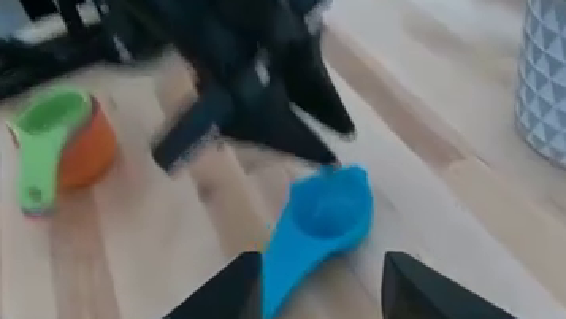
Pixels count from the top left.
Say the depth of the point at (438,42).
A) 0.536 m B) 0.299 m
A
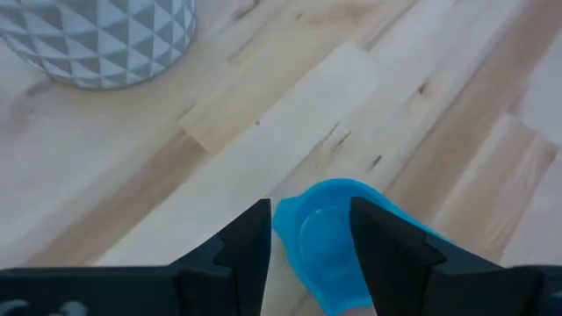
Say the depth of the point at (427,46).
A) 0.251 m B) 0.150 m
A
